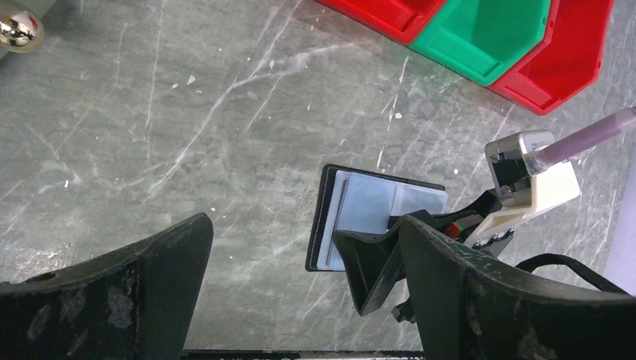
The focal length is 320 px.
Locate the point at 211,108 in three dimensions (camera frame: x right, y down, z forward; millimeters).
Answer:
(-83, -58, 255)

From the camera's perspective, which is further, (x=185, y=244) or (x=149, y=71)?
(x=149, y=71)

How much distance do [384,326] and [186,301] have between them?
0.980 feet

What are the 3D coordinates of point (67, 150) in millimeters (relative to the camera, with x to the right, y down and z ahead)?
(-168, -21, 215)

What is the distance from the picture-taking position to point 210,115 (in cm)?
25.5

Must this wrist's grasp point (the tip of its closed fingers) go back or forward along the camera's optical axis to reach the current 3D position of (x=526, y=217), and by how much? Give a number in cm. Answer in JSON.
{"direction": "forward", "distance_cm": 2.7}

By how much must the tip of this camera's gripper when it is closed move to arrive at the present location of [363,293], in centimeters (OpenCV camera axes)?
(4.3, 7.2, 11.0)

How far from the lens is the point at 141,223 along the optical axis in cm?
24.0

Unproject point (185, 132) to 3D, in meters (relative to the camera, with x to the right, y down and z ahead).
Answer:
(-0.101, -0.038, 0.248)

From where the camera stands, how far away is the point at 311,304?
1.040 ft

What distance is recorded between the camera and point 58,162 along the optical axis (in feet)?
0.700

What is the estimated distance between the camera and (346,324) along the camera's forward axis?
33.9cm

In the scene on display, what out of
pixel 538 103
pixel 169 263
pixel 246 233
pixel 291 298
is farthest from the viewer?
pixel 538 103

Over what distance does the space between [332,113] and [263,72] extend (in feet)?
0.243

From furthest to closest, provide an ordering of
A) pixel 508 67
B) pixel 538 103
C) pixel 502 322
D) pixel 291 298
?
pixel 538 103 → pixel 508 67 → pixel 291 298 → pixel 502 322

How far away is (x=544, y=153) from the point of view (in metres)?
0.166

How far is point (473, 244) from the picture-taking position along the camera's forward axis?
19.8 cm

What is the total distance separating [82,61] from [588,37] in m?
0.519

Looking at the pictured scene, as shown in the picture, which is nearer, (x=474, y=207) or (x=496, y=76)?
(x=474, y=207)

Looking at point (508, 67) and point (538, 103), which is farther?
point (538, 103)

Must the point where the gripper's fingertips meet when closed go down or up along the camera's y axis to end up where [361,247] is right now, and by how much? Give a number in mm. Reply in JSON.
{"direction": "down", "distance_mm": 36}

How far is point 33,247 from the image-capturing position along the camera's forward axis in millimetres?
212

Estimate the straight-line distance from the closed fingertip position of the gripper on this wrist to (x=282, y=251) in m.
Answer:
0.156

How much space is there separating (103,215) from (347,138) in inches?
8.36

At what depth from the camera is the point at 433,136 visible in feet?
1.212

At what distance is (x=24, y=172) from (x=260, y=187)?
0.158 m

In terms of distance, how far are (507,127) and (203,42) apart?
39.2 centimetres
